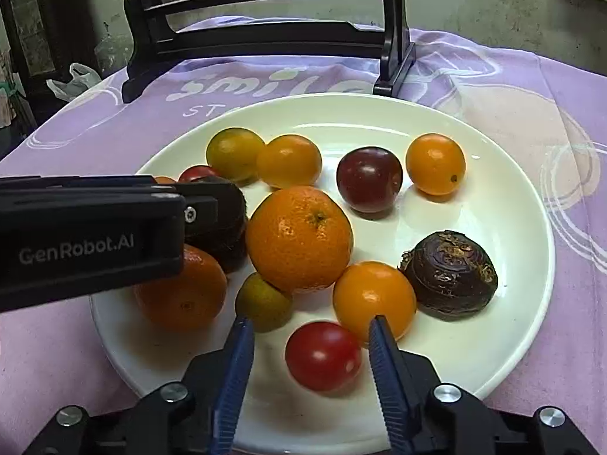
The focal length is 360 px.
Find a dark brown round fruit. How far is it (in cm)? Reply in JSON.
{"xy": [370, 175], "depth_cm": 19.4}
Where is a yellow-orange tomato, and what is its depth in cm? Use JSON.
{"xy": [435, 161], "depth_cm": 20.0}
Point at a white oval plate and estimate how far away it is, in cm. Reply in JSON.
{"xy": [497, 209], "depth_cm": 19.3}
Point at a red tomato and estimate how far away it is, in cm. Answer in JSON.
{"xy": [321, 354], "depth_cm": 13.0}
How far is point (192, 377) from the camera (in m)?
0.086
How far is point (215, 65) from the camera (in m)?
0.424
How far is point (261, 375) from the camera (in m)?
0.152
